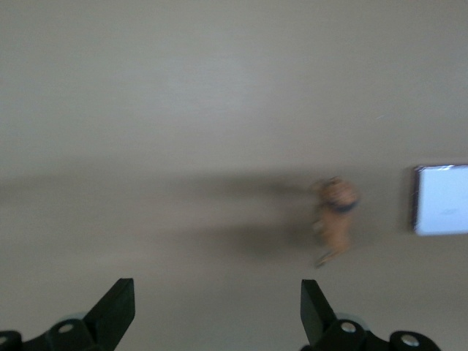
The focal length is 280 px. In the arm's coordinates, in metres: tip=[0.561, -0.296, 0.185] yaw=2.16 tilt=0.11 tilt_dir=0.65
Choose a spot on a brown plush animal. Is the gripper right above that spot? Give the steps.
Brown plush animal: at (338, 195)
Going straight down, the gripper lands at: (227, 197)
Offset right in the picture ~ 0.120 m
Offset up in the picture ~ 0.015 m
Picture right, in the arm's axes = (cos(yaw), sin(yaw)) = (cos(2.16), sin(2.16)) = (-0.556, 0.831)
Picture up, in the arm's axes = (-sin(yaw), cos(yaw)) = (-0.831, -0.556)
Move = offset right * picture right + offset up * picture up = 0.120 * (-0.556, 0.831) + 0.015 * (-0.831, -0.556) = (-0.079, 0.091) m
Target = tip + move = (0.561, -0.296) + (-0.079, 0.091) = (0.482, -0.205) m
Distance to move = sqrt((-0.079)**2 + 0.091**2) = 0.121 m
Lined up (within 0.02 m)? 0.121 >= 0.02, so no
